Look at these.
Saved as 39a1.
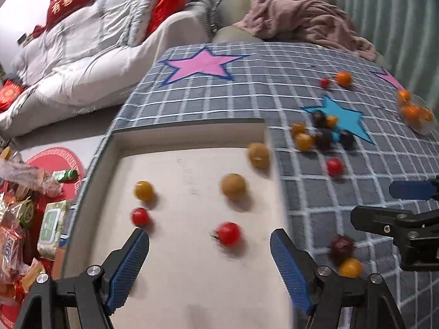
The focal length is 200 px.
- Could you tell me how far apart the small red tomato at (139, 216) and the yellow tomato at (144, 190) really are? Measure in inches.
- 1.2 in
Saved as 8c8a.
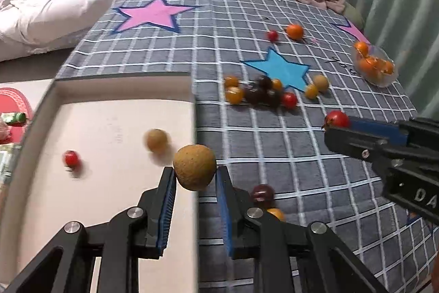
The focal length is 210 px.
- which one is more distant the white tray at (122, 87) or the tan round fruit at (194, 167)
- the white tray
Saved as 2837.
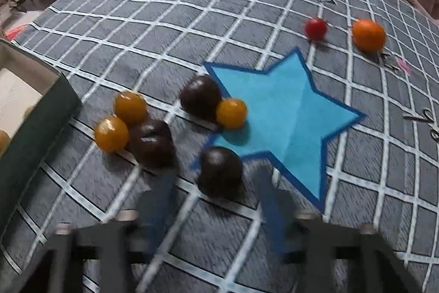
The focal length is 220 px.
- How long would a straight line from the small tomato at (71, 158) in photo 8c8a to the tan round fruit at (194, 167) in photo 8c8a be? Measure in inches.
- 6.3 in
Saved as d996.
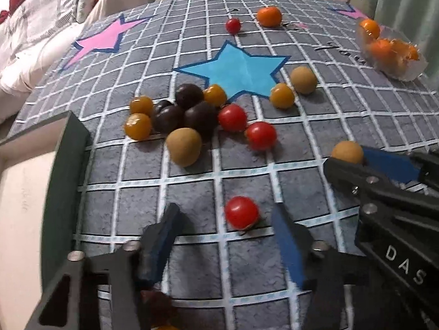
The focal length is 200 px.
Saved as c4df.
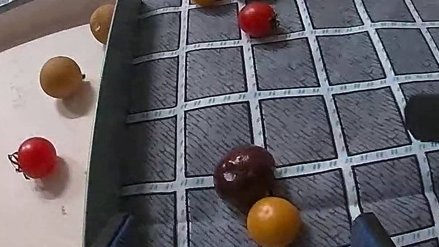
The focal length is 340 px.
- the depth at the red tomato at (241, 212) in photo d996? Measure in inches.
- 4.3 in
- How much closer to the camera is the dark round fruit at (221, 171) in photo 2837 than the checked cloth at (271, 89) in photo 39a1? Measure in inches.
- 7.9 in
